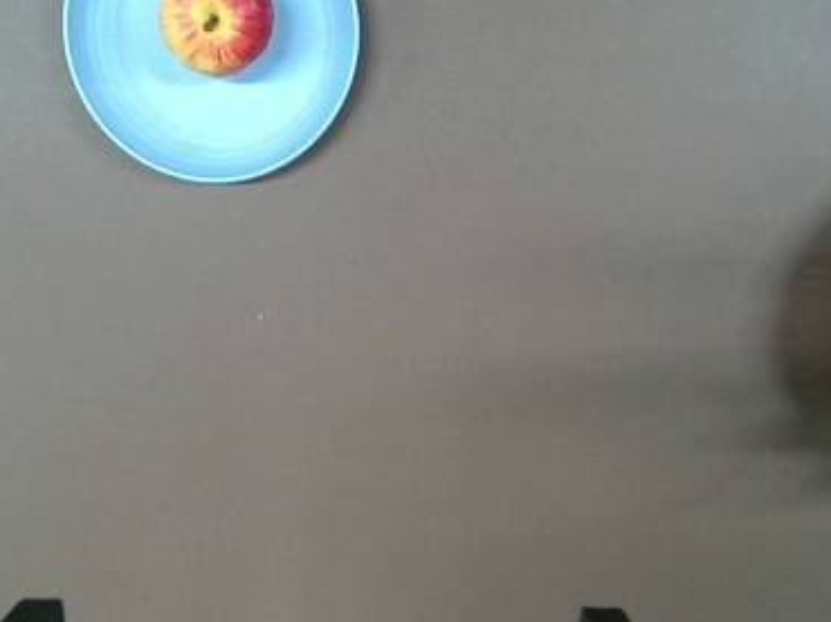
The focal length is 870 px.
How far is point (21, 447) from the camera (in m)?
0.67
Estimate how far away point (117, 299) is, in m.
0.64
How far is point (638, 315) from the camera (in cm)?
64.3
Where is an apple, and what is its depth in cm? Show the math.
Location: (218, 14)
Opposite edges: (160, 15), (272, 15)
Size in the image = 272 - 160 = 112 px
Physical size ≈ 6.9 cm
Distance = focal length × physical size / size in the image = 870 × 6.9 / 112 = 53.6 cm
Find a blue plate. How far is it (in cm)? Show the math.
Location: (218, 129)
Opposite edges: (64, 26), (358, 26)
Size in the image = 358 - 64 = 294 px
Physical size ≈ 19.7 cm
Distance = focal length × physical size / size in the image = 870 × 19.7 / 294 = 58.3 cm
